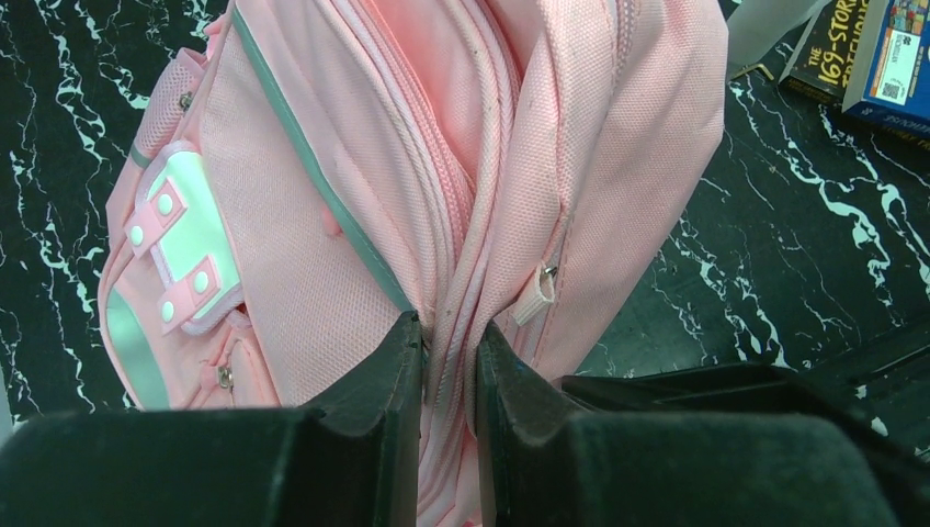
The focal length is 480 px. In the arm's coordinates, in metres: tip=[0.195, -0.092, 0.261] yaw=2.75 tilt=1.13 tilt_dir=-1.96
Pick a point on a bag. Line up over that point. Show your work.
Bag: pixel (431, 156)
Spot straight below the gripper: (448, 324)
Gap right in the image ~ -0.004 m
Gap up in the image ~ 0.042 m
Image right, in the arm's axes = (cos(yaw), sin(yaw)) = (cos(2.75), sin(2.75)) = (-0.924, 0.382)
Image up, in the arm's axes = (-sin(yaw), cos(yaw)) = (-0.382, -0.924)
Move = gap right * image right + gap up * image up = -0.004 * (-0.924, 0.382) + 0.042 * (-0.382, -0.924) = (-0.012, -0.040) m
Target = tip + move = (0.195, -0.092) + (-0.012, -0.040) = (0.183, -0.132) m
Distance to move = sqrt((-0.012)**2 + (-0.040)**2) = 0.042 m
Lined up before moving (within 0.02 m)? 0.042 >= 0.02, so no
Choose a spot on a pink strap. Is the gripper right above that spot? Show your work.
Pink strap: pixel (195, 290)
Spot straight below the gripper: (448, 324)
Gap right in the image ~ -0.121 m
Gap up in the image ~ 0.025 m
Image right, in the arm's axes = (cos(yaw), sin(yaw)) = (cos(2.75), sin(2.75)) = (-0.924, 0.382)
Image up, in the arm's axes = (-sin(yaw), cos(yaw)) = (-0.382, -0.924)
Move = gap right * image right + gap up * image up = -0.121 * (-0.924, 0.382) + 0.025 * (-0.382, -0.924) = (0.102, -0.069) m
Target = tip + move = (0.195, -0.092) + (0.102, -0.069) = (0.297, -0.161) m
Distance to move = sqrt(0.102**2 + (-0.069)**2) = 0.123 m
Lined up (within 0.02 m)? 0.123 >= 0.02, so no
